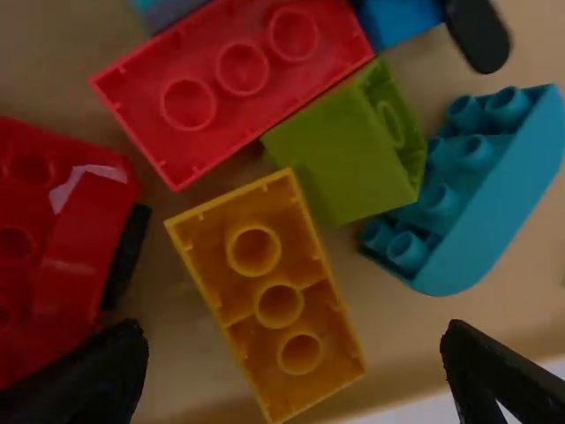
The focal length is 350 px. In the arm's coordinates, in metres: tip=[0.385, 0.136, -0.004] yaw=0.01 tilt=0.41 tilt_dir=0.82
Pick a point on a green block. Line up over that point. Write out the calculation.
Green block: pixel (349, 150)
Going straight down, the gripper lands at: (291, 340)
Gap right in the image ≈ 0.012 m
Gap up in the image ≈ 0.051 m
Image right, in the arm's axes = (cos(yaw), sin(yaw)) = (cos(0.01), sin(0.01)) = (1.000, 0.010)
Image up, in the arm's axes = (-sin(yaw), cos(yaw)) = (-0.010, 1.000)
Move = gap right · image right + gap up · image up = 0.012 · (1.000, 0.010) + 0.051 · (-0.010, 1.000) = (0.011, 0.051) m
New position = tip + move = (0.385, 0.136) + (0.011, 0.051) = (0.396, 0.187) m
Length of the move = √(0.011² + 0.051²) = 0.052 m
Lined up before the move (within 0.02 m)? 0.052 ≥ 0.02, so no
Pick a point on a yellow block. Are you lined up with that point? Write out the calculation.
Yellow block: pixel (278, 305)
Going straight down, the gripper lands at: (291, 340)
Gap right in the image ≈ -0.004 m
Gap up in the image ≈ 0.010 m
Image right, in the arm's axes = (cos(yaw), sin(yaw)) = (cos(0.01), sin(0.01)) = (1.000, 0.010)
Image up, in the arm's axes = (-sin(yaw), cos(yaw)) = (-0.010, 1.000)
Move = gap right · image right + gap up · image up = -0.004 · (1.000, 0.010) + 0.010 · (-0.010, 1.000) = (-0.004, 0.010) m
New position = tip + move = (0.385, 0.136) + (-0.004, 0.010) = (0.381, 0.146) m
Length of the move = √((-0.004)² + 0.010²) = 0.011 m
Lined up (within 0.02 m)? 0.011 < 0.02, so yes
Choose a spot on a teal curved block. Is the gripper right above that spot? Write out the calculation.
Teal curved block: pixel (468, 185)
Going straight down, the gripper lands at: (291, 340)
Gap right in the image ≈ 0.044 m
Gap up in the image ≈ 0.042 m
Image right, in the arm's axes = (cos(yaw), sin(yaw)) = (cos(0.01), sin(0.01)) = (1.000, 0.010)
Image up, in the arm's axes = (-sin(yaw), cos(yaw)) = (-0.010, 1.000)
Move = gap right · image right + gap up · image up = 0.044 · (1.000, 0.010) + 0.042 · (-0.010, 1.000) = (0.044, 0.042) m
New position = tip + move = (0.385, 0.136) + (0.044, 0.042) = (0.429, 0.178) m
Length of the move = √(0.044² + 0.042²) = 0.061 m
Lined up (within 0.02 m)? 0.061 ≥ 0.02, so no
